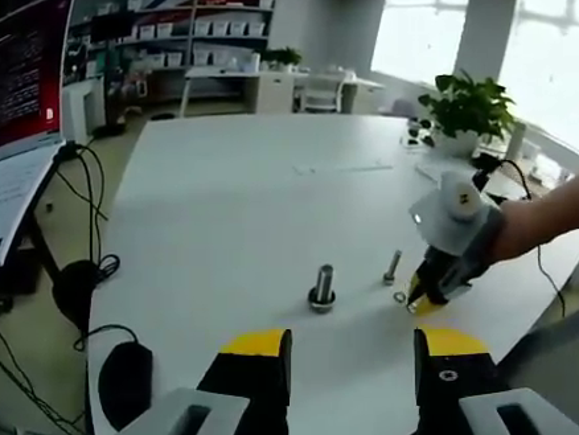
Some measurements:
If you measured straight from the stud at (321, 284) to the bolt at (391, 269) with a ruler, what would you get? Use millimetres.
Around 118 mm.

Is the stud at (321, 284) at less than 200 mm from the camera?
No.

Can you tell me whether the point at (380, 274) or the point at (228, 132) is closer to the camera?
The point at (380, 274).

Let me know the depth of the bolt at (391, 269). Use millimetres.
Around 385 mm.

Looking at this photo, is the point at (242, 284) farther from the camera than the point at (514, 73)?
No.

